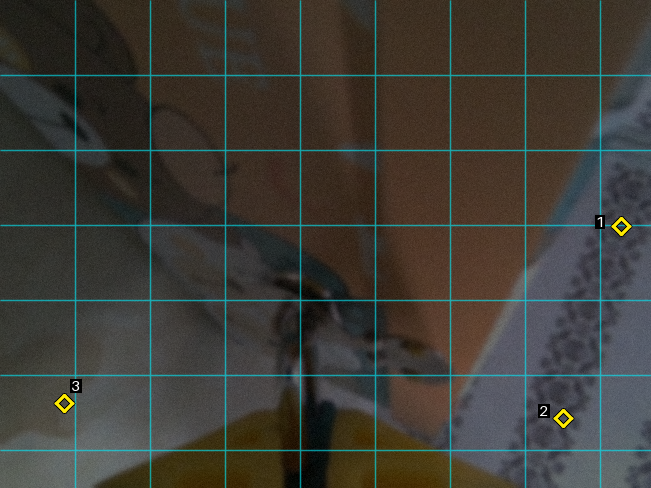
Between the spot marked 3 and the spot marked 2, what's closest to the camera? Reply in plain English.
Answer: The spot marked 3 sits closer.
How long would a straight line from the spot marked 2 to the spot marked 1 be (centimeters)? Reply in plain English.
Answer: 27.4 cm or so.
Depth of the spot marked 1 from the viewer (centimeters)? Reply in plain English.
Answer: It's 70.5 cm away.
